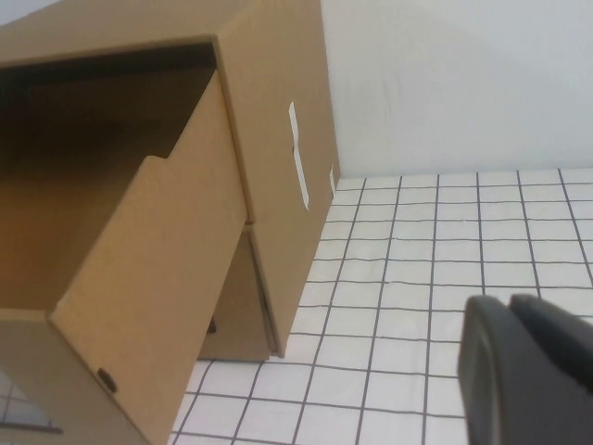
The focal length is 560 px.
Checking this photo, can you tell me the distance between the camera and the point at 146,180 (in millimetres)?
284

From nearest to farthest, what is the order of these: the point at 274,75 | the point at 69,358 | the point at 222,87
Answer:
the point at 69,358
the point at 222,87
the point at 274,75

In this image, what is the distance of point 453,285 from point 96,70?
0.39 meters

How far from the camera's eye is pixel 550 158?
690 millimetres

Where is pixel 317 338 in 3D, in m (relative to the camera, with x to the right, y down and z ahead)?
(0.026, 0.101, 0.513)

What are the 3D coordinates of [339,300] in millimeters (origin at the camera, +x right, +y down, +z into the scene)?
(50, 71, 552)

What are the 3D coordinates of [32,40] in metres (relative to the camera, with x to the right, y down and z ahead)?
(-0.200, -0.148, 0.441)

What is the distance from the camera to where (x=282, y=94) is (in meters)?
0.49

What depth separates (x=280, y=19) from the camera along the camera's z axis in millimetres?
485

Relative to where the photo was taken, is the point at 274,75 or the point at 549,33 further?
the point at 549,33

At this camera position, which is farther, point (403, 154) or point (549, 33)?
point (403, 154)

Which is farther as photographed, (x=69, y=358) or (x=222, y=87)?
(x=222, y=87)

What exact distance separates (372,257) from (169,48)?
0.32 metres

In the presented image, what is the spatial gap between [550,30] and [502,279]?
0.28m

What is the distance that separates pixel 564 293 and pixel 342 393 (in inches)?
8.89

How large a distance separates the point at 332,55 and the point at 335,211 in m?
0.19

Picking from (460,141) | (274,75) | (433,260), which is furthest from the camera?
(460,141)

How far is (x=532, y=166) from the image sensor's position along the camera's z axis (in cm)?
70.1

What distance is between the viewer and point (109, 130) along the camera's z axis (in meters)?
0.53

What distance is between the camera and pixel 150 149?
494 mm

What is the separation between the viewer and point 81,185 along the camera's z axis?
1.551ft

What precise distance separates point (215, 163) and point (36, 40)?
196mm

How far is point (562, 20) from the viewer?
1.972ft
